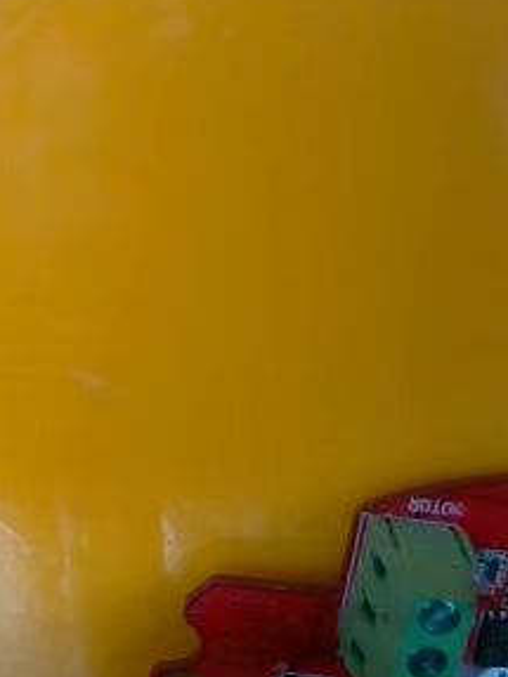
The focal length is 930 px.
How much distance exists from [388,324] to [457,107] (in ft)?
0.072

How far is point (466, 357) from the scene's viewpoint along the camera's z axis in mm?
95

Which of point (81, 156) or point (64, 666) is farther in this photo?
point (64, 666)

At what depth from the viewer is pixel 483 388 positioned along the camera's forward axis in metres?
0.097

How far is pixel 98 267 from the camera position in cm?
8.7

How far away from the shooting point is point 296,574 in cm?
10.5

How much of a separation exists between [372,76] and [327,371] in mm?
29

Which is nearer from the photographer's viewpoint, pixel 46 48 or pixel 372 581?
pixel 46 48

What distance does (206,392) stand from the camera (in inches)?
3.70

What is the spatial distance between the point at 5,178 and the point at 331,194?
1.17 inches

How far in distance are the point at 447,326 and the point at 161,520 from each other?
0.120ft

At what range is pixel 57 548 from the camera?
0.101m

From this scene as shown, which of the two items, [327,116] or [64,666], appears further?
[64,666]

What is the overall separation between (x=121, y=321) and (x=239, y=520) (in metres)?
0.027

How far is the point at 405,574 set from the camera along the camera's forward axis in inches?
3.74

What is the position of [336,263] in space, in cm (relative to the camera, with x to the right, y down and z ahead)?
(0.8, -0.7, 8.9)

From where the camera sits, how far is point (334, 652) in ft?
0.352

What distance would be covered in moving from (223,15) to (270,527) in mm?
54

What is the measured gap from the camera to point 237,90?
0.081m

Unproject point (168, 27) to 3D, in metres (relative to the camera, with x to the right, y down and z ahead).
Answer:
(-0.007, -0.027, 0.078)

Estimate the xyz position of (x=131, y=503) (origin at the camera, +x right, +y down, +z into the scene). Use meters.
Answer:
(-0.013, 0.018, 0.099)
